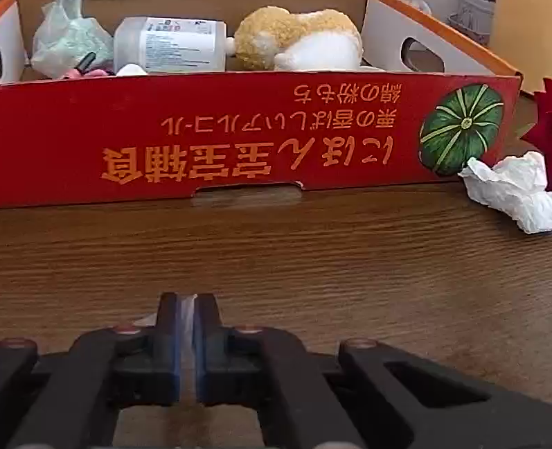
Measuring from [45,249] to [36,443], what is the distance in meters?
0.18

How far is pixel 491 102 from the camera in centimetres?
27.5

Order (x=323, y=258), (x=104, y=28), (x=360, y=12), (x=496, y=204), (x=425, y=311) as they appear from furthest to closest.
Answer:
(x=360, y=12) > (x=104, y=28) > (x=496, y=204) > (x=323, y=258) > (x=425, y=311)

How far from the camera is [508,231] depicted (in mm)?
271

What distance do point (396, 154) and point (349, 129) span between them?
3.6 cm

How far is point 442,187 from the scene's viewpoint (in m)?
0.30

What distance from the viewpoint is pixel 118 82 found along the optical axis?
0.704 ft

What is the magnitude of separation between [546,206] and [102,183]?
9.30 inches

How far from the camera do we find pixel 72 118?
220 millimetres

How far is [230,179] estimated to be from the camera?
0.869 ft

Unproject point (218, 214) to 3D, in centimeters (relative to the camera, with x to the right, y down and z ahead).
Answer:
(-2.9, -0.5, 25.8)

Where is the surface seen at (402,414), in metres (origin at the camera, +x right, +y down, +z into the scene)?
(0.020, 0.028, 0.073)

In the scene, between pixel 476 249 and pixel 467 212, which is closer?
pixel 476 249

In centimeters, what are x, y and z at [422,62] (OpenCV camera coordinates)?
(12.0, -12.4, 38.6)

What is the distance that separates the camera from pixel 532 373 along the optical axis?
0.19 m

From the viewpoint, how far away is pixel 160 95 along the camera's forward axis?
22.4cm

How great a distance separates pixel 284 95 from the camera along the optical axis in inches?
9.47

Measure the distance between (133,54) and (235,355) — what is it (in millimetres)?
300

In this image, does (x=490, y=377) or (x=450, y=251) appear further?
(x=450, y=251)

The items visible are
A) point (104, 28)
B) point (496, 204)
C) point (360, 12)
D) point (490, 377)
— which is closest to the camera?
point (490, 377)

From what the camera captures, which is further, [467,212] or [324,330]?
[467,212]

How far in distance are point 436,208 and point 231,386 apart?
0.697 feet

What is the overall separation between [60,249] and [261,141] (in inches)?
4.34
